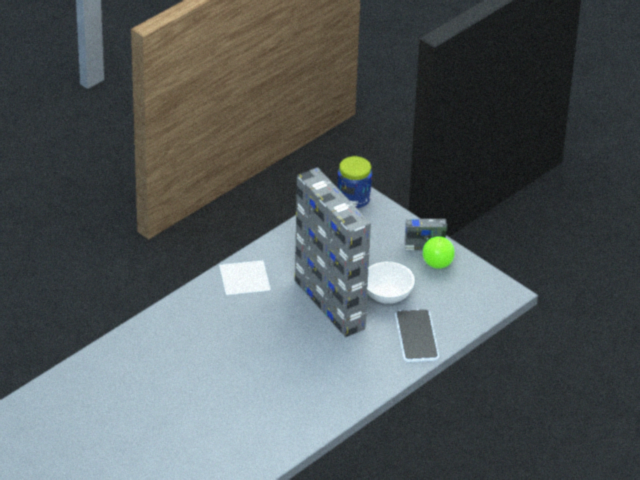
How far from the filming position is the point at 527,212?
7009 mm

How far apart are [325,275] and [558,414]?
51.19 inches

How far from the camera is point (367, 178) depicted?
561.4 centimetres

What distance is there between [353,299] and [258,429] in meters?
0.37

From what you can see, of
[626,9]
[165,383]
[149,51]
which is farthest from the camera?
[626,9]

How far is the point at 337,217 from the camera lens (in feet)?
16.95

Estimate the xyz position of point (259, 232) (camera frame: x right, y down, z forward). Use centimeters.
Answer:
(-17.0, -2.1, 691.4)

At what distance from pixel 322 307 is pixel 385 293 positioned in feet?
0.50

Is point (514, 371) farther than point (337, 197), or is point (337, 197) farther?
point (514, 371)

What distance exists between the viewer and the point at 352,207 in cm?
519.1

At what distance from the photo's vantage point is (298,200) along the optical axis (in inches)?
208.87

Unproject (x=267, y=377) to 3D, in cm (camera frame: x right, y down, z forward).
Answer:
(-11.2, 29.3, 523.6)

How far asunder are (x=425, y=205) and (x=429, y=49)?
0.53m

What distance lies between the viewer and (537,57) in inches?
266.91

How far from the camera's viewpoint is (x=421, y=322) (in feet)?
17.60

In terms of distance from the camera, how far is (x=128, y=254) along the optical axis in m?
6.83

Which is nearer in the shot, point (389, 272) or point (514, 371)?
point (389, 272)
